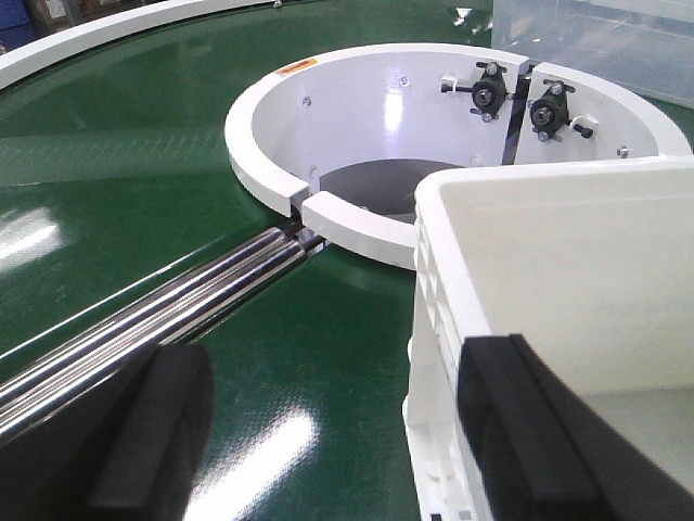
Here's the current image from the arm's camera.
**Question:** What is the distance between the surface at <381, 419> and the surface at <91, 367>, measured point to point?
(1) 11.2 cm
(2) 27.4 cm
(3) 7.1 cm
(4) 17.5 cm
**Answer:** 2

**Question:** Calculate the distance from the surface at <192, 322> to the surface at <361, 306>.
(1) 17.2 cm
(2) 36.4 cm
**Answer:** 1

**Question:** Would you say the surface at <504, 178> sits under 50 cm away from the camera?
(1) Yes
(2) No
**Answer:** 1

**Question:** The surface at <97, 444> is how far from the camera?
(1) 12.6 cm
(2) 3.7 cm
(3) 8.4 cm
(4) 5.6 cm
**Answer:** 3

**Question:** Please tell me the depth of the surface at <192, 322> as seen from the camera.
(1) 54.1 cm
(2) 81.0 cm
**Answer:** 1

